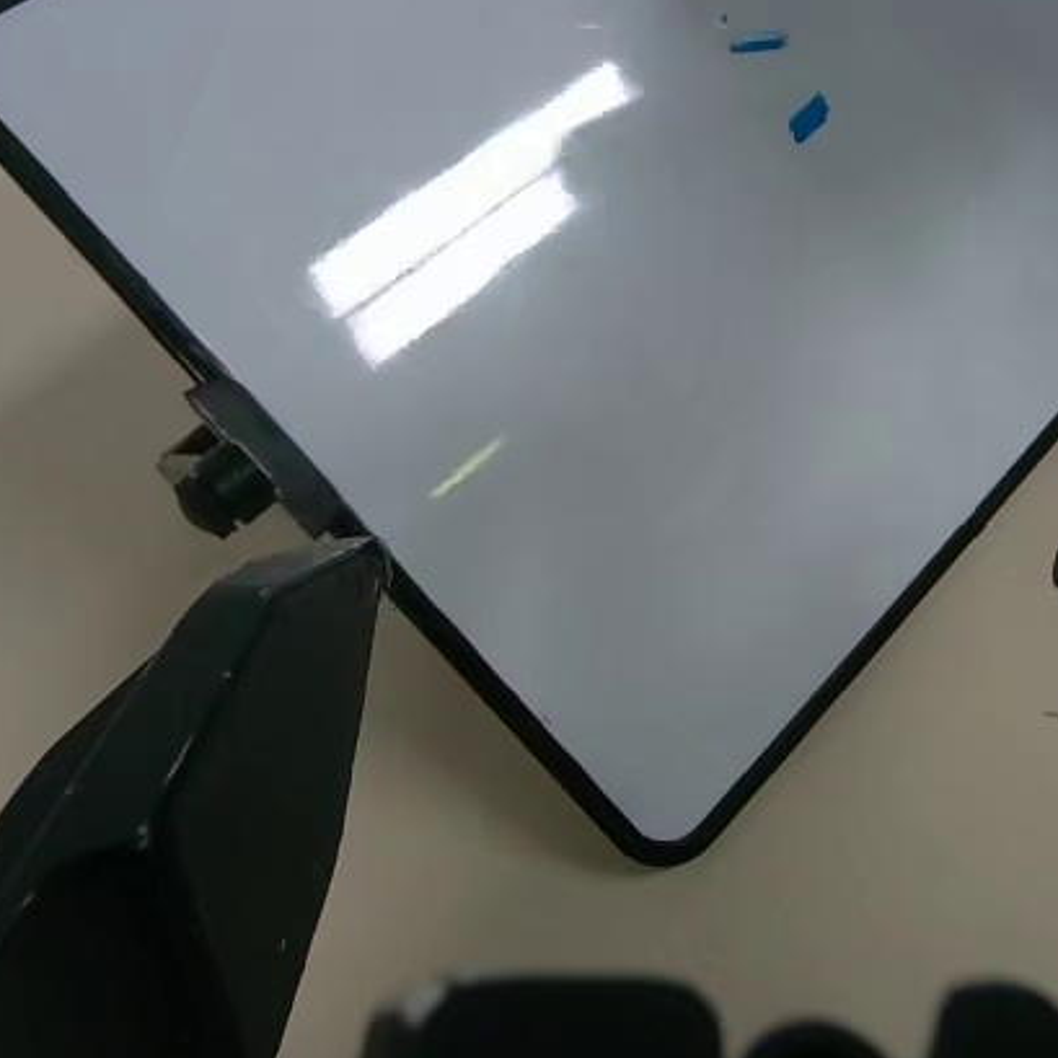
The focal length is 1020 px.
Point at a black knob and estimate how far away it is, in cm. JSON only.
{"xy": [215, 474], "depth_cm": 13.4}
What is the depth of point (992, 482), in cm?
18.5
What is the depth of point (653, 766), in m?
0.152
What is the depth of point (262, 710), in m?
0.071
